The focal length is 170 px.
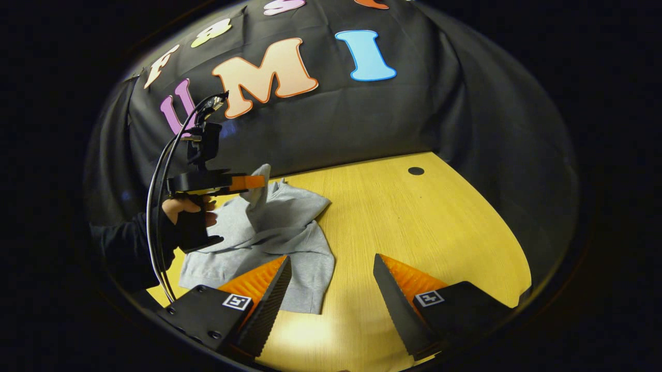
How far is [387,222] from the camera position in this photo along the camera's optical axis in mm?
343

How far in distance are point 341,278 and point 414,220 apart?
20.6 centimetres

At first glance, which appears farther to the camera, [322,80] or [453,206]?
[322,80]

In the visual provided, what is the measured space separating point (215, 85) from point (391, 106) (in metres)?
0.70

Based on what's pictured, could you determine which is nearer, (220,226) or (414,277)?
(414,277)

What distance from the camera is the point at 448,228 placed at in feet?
0.92

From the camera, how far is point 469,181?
0.60m

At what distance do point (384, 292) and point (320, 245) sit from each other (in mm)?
224

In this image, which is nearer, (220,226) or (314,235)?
(314,235)

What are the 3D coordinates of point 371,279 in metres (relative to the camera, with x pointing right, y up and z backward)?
(0.066, -0.172, -0.236)

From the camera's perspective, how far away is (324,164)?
649 millimetres

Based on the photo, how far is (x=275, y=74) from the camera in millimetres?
426

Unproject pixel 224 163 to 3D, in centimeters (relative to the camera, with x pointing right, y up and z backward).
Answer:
(-48.8, 13.8, -62.9)

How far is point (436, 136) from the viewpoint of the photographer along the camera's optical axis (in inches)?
22.10

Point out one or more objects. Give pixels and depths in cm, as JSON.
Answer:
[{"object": "garment", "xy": [289, 243], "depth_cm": 31.8}]

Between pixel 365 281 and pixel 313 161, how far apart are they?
523 millimetres

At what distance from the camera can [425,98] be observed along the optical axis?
1.551 feet

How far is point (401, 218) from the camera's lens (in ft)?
1.12
